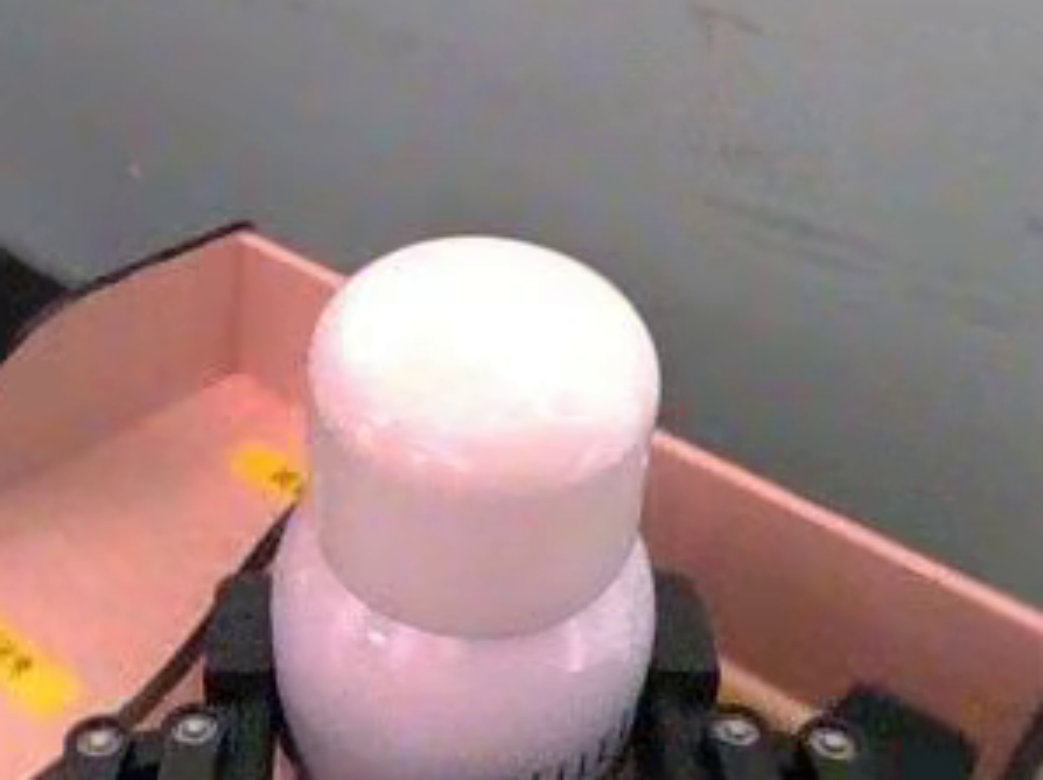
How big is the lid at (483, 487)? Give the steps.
True span ≈ 3.7 cm
Opposite edges: (483, 239), (483, 634)
Apparent span = 634 − 239 = 395 px
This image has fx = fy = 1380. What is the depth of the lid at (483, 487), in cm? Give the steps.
Depth = focal length × true span ÷ apparent span = 1380 × 3.7 ÷ 395 = 12.9 cm
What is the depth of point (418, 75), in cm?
50.9
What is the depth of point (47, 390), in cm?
41.3
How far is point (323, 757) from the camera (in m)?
0.139
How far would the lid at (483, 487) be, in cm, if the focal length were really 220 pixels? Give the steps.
Depth = focal length × true span ÷ apparent span = 220 × 3.7 ÷ 395 = 2.1 cm
